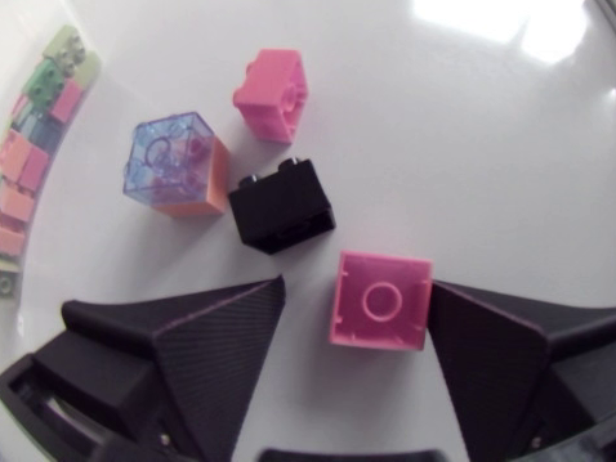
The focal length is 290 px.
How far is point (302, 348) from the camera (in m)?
0.109
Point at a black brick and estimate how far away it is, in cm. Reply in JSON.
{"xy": [284, 203], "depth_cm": 9.3}
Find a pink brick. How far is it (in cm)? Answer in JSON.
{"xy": [383, 297], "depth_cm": 9.4}
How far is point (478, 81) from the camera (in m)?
0.144
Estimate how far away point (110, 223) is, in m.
0.123
